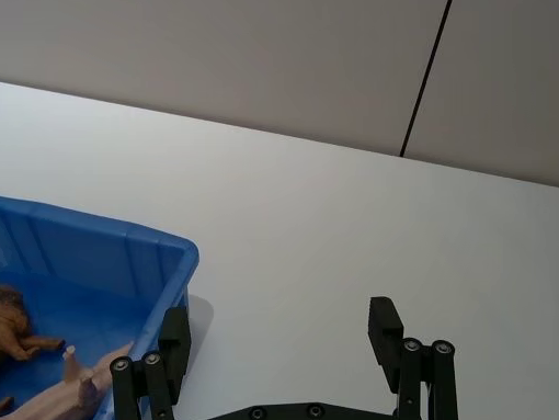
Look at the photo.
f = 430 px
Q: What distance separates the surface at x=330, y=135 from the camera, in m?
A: about 0.509 m
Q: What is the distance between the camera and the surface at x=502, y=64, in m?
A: about 0.411 m
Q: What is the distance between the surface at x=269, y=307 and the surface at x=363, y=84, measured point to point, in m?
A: about 0.260 m
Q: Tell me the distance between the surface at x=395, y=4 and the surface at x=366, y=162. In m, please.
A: about 0.164 m
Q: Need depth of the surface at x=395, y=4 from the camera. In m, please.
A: about 0.401 m
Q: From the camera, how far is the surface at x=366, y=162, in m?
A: about 0.488 m
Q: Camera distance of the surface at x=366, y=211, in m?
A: about 0.430 m
